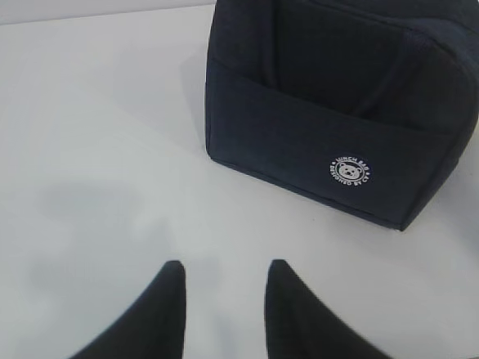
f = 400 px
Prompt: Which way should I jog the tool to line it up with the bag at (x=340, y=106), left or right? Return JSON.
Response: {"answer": "right"}

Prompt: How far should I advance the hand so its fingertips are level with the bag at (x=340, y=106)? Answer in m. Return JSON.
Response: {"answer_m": 0.196}

